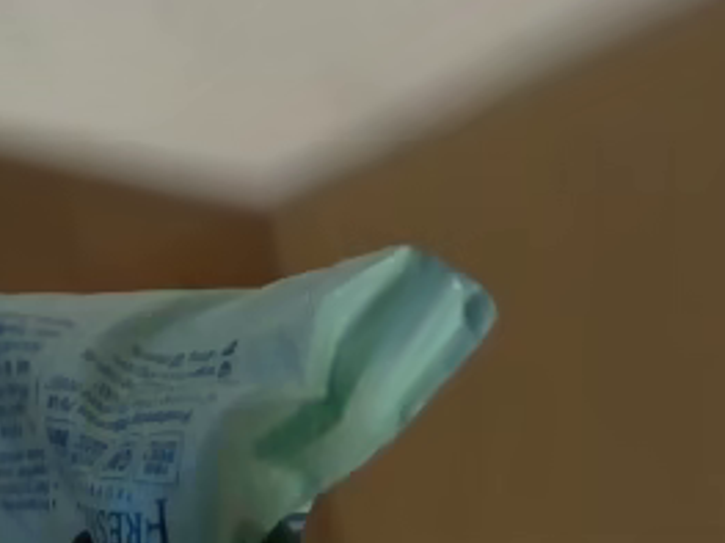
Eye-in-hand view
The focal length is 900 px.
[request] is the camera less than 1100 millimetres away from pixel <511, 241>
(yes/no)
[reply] Yes.
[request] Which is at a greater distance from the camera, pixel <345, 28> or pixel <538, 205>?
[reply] Pixel <538, 205>.
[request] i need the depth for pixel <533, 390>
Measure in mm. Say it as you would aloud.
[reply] Four hundred ninety-nine millimetres.
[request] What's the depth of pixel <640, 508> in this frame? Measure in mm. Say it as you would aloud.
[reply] Four hundred seventy-two millimetres.
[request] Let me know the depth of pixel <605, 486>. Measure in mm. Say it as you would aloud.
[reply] Four hundred eighty millimetres.
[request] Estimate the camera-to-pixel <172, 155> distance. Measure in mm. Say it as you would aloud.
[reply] Four hundred ninety-three millimetres.
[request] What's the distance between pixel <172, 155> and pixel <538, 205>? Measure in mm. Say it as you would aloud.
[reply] One hundred ninety-eight millimetres.
